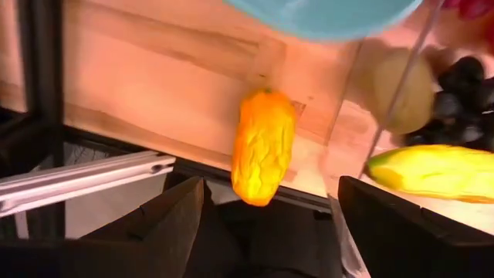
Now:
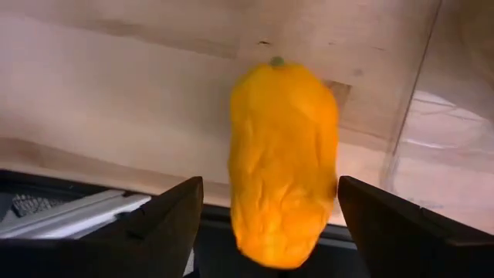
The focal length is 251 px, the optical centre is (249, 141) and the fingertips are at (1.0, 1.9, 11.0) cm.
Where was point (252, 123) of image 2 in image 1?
[252, 119]
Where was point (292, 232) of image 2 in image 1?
[264, 180]
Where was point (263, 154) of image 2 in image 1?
[256, 135]
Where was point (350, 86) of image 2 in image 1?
[305, 104]
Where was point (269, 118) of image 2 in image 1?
[261, 118]
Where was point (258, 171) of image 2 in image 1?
[253, 143]
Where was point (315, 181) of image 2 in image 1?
[279, 153]
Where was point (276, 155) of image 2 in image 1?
[262, 136]
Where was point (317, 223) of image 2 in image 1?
[278, 176]
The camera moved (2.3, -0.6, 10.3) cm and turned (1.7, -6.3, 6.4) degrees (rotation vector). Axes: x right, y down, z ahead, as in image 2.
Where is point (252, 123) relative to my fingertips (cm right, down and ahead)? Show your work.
Same point in image 1: (252, 119)
Lens distortion: small
Without the rotation = (252, 119) rotated by (-1.7, 6.3, -6.4) degrees = (278, 125)
Disparity in x = 278 - 252 = 26 px
Pixels from centre = 278 - 249 = 29 px
Depth = (focal length * move right - pixels from centre * move ahead) / disparity = (251 * 2.3 - 29 * 10.3) / 26 = (577.3 - 298.7) / 26 = 278.6 / 26 = 10.7 cm
Right of the camera = (x - centre x) * depth / focal length = (252 - 249) * 10.7 / 251 = 0.1 cm
Down from the camera = (y - centre y) * depth / focal length = (123 - 141) * 10.7 / 251 = -0.8 cm
From the fingertips = (right, down, depth) - fingertips = (0.1, -0.8, 10.7) - (1.0, 1.9, 11.0) = (-0.9, -2.7, -0.3) cm
Would closing now pinch that exact spot? no
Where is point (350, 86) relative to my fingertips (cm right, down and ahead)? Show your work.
Same point in image 1: (305, 104)
Lens distortion: small
Without the rotation = (305, 104) rotated by (-1.7, 6.3, -6.4) degrees = (330, 103)
Disparity in x = 330 - 350 = -20 px
Pixels from centre = 330 - 249 = 81 px
Depth = (focal length * move right - pixels from centre * move ahead) / disparity = (251 * 2.3 - 81 * 10.3) / (-20) = (577.3 - 834.3) / (-20) = -257 / (-20) = 12.8 cm
Right of the camera = (x - centre x) * depth / focal length = (350 - 249) * 12.8 / 251 = 5.2 cm
Down from the camera = (y - centre y) * depth / focal length = (86 - 141) * 12.8 / 251 = -2.8 cm
From the fingertips = (right, down, depth) - fingertips = (5.2, -2.8, 12.8) - (1.0, 1.9, 11.0) = (4.2, -4.7, 1.8) cm
Would closing now pinch that exact spot? no
